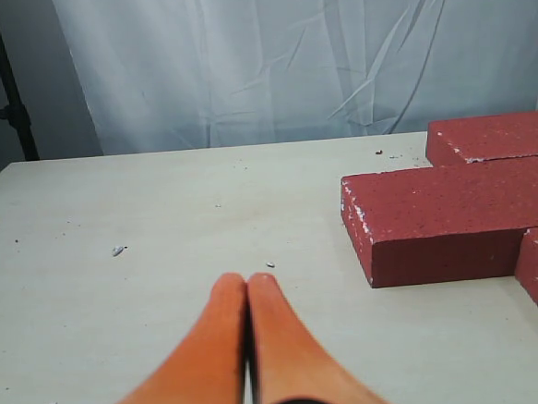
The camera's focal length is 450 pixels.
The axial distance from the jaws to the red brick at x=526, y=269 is 22.5 centimetres.
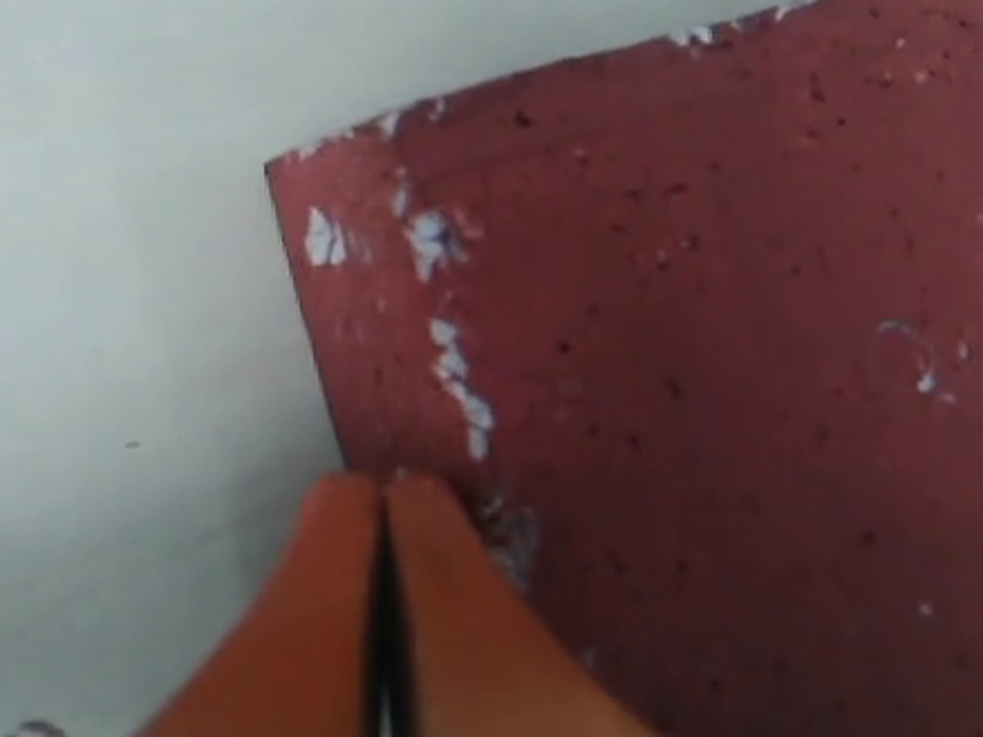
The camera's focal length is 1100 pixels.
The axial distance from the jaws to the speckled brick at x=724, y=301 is 0.8 centimetres.
